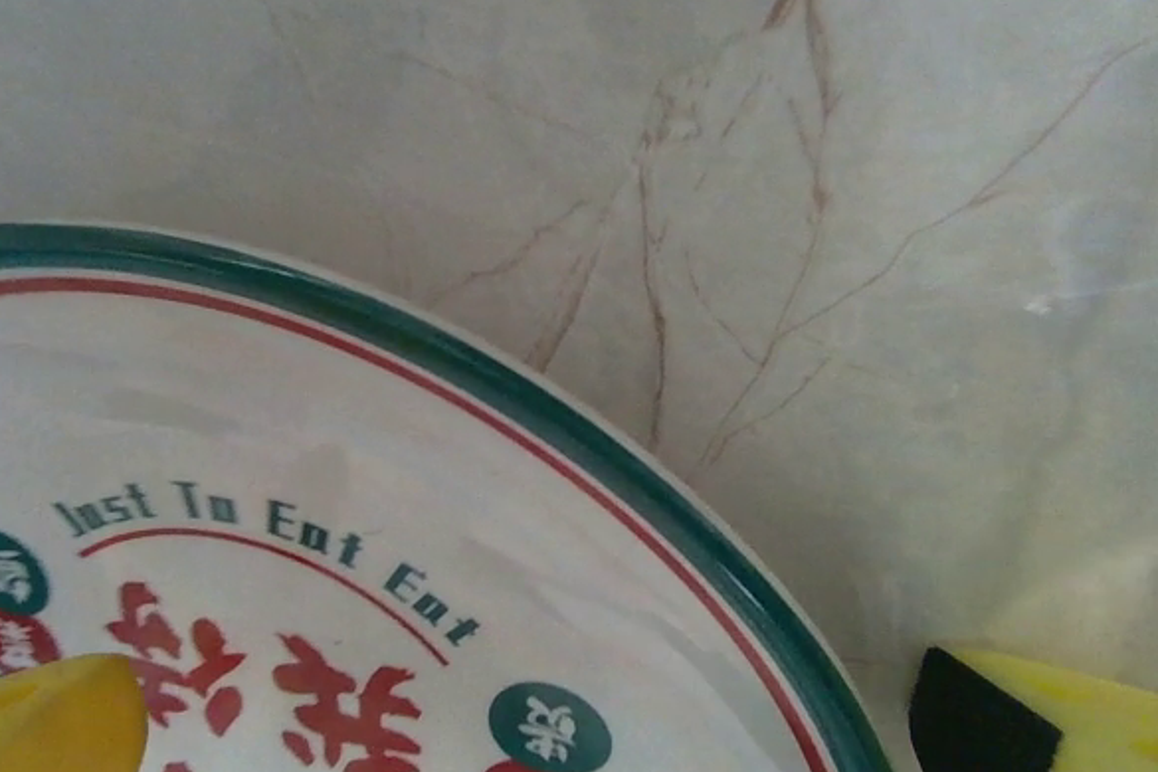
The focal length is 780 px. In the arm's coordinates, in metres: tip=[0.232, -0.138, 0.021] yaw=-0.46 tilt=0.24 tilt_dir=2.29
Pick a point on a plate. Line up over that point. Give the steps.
Plate: pixel (388, 616)
Where the gripper would land: (534, 672)
Offset right in the picture ≈ -0.019 m
Offset up in the picture ≈ 0.005 m
Picture right, in the arm's axes = (cos(yaw), sin(yaw)) = (cos(-0.46), sin(-0.46)) = (0.896, -0.444)
Picture up, in the arm's axes = (-sin(yaw), cos(yaw)) = (0.444, 0.896)
Move = offset right × picture right + offset up × picture up = -0.019 × (0.896, -0.444) + 0.005 × (0.444, 0.896) = (-0.015, 0.013) m
Target = tip + move = (0.232, -0.138) + (-0.015, 0.013) = (0.217, -0.125) m
Length of the move = √((-0.015)² + 0.013²) = 0.01985 m
Lined up already (within 0.02 m)? 0.01985 < 0.02, so yes
